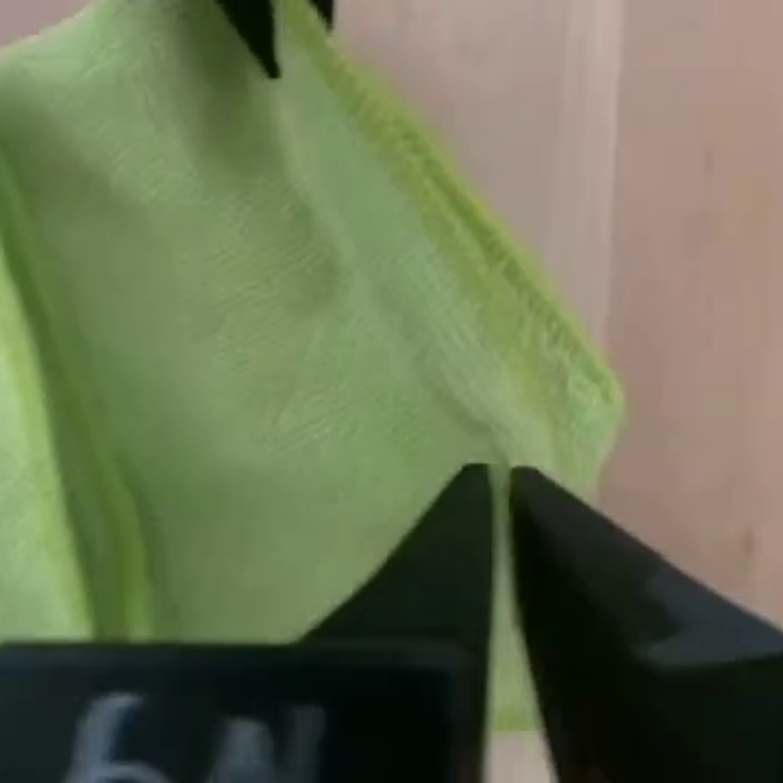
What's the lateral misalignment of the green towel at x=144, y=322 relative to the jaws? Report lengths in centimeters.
6.6 left
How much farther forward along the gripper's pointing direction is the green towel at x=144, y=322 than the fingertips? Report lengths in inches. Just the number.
1.6
